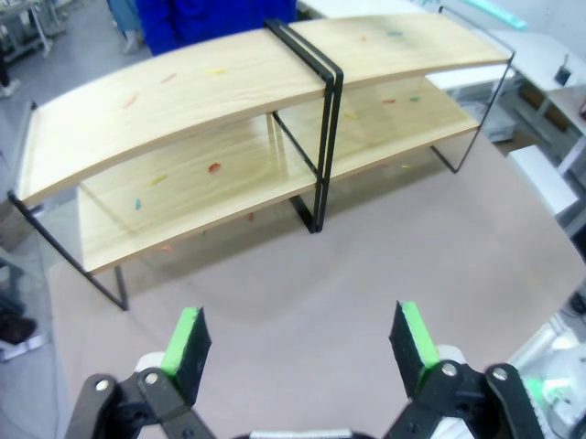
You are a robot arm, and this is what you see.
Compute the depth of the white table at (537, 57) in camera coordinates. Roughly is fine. 49 inches
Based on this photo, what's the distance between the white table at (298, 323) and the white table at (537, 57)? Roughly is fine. 71 inches
